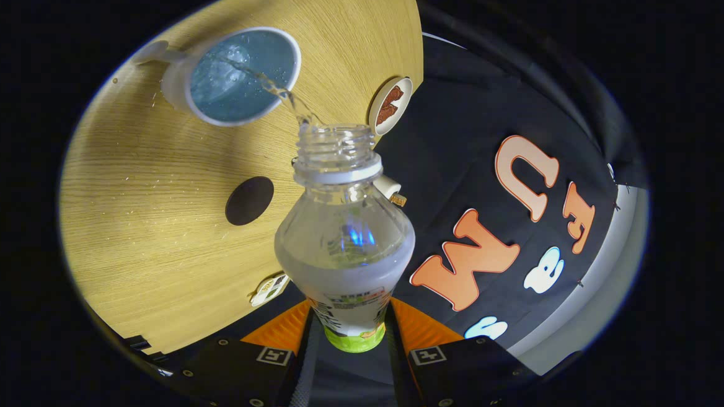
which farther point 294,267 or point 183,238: Point 183,238
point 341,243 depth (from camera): 7.1 centimeters
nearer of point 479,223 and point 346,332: Point 346,332
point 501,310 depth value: 54.9 centimeters
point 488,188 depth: 58.5 centimeters
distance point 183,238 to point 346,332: 28.5 centimeters
